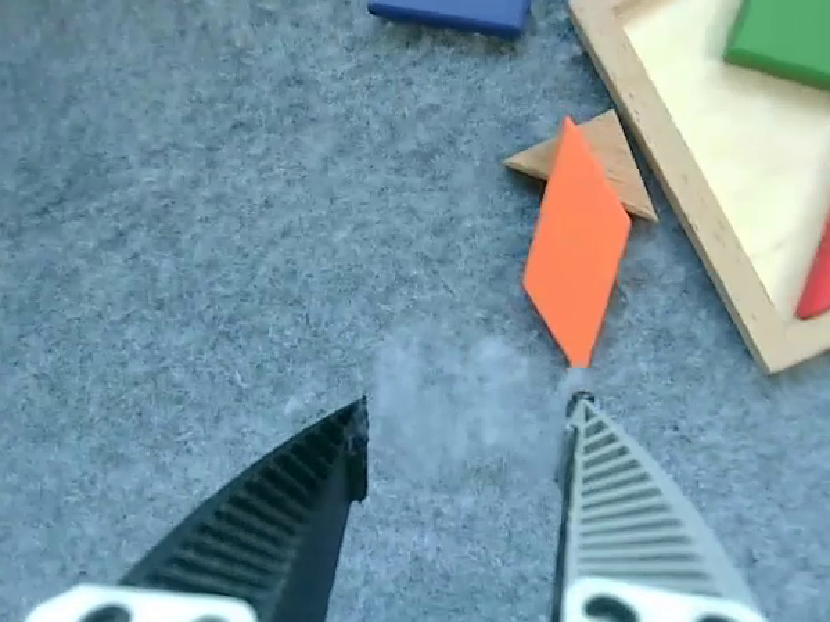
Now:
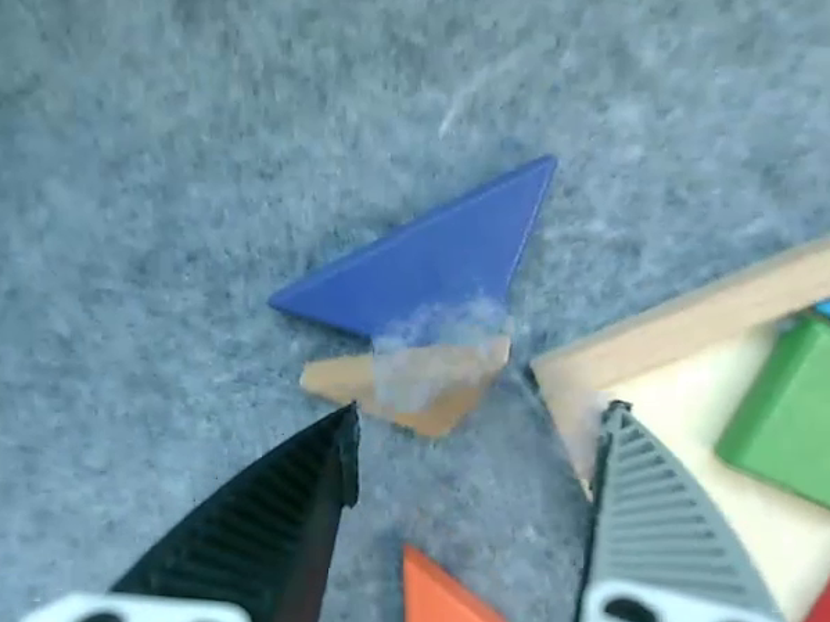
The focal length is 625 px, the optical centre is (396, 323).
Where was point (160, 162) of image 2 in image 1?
out of view
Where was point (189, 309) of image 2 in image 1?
[305, 22]
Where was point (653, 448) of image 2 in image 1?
on the gripper
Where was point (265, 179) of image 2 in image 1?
out of view
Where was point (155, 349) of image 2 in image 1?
[282, 58]
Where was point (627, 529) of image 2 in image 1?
on the gripper
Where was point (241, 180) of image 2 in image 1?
out of view
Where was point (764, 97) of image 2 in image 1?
out of view
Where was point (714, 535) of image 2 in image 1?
on the gripper
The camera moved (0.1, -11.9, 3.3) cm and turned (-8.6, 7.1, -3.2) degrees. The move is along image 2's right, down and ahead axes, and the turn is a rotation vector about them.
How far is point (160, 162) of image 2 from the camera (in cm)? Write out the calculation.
Same point in image 1: out of view, so can't triangulate
Estimated depth ~ 13.3 cm
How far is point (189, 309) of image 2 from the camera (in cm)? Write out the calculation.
Same point in image 1: (305, 22)
Lens distortion: small
Corrected for the turn = (305, 22) rotated by (8.6, -7.1, 3.2) degrees = (234, -121)
Disparity in y = -121 - 309 = -430 px
Pixels from centre = -121 - 323 = -444 px
Depth = (focal length * move down - pixels from centre * move ahead) / disparity = (625 * (-11.9) - (-444) * 3.3) / (-430) = (-7437.5 - (-1465.2)) / (-430) = -5972.3 / (-430) = 13.9 cm
